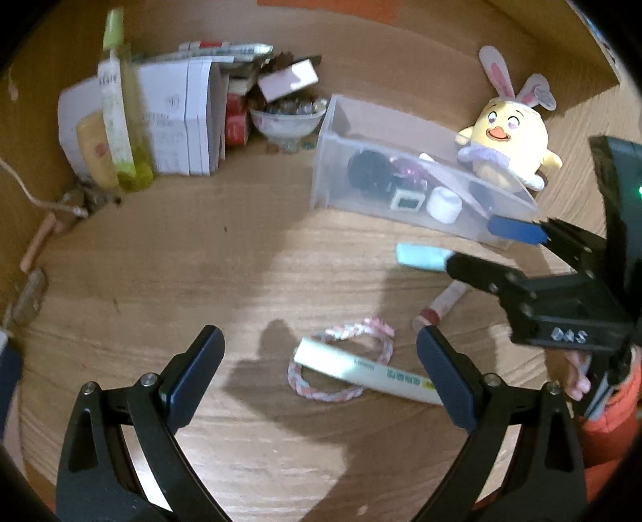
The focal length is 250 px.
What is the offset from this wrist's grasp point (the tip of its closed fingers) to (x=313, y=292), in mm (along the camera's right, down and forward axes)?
(-5, -11, 45)

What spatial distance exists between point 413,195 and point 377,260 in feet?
0.235

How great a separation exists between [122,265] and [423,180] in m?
0.273

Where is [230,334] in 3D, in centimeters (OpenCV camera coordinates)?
(-5.7, 4.8, 14.5)

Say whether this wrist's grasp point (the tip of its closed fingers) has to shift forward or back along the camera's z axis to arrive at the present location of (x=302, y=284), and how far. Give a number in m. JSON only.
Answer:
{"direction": "forward", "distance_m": 0.048}

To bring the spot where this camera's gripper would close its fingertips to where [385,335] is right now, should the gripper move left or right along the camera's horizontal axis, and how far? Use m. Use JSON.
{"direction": "right", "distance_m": 0.042}

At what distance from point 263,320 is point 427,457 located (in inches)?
5.59

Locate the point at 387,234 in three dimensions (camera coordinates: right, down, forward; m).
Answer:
(0.063, -0.024, 0.228)

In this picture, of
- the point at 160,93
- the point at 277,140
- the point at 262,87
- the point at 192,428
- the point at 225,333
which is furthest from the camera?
the point at 277,140

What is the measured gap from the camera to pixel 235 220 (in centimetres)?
21.0

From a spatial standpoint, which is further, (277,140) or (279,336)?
(277,140)

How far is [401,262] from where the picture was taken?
0.198m

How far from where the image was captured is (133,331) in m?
0.129

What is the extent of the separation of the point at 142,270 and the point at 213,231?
0.231 feet

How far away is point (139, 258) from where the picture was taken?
0.167 metres

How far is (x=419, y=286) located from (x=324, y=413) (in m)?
0.125

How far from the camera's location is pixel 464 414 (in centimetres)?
5.8

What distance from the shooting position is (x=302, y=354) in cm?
12.3

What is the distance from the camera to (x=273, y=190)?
9.67 inches

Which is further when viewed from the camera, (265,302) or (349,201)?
(349,201)

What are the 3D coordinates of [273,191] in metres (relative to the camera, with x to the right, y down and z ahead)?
(-0.049, -0.070, 0.244)

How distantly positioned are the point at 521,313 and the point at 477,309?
109 mm

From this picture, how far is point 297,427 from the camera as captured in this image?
11.4 centimetres

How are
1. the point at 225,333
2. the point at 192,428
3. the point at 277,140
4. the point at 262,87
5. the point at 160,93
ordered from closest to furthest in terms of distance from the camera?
the point at 192,428 < the point at 225,333 < the point at 160,93 < the point at 262,87 < the point at 277,140

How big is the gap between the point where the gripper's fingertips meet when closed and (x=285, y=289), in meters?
0.051

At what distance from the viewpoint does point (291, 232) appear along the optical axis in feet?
0.688

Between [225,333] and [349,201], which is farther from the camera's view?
[349,201]
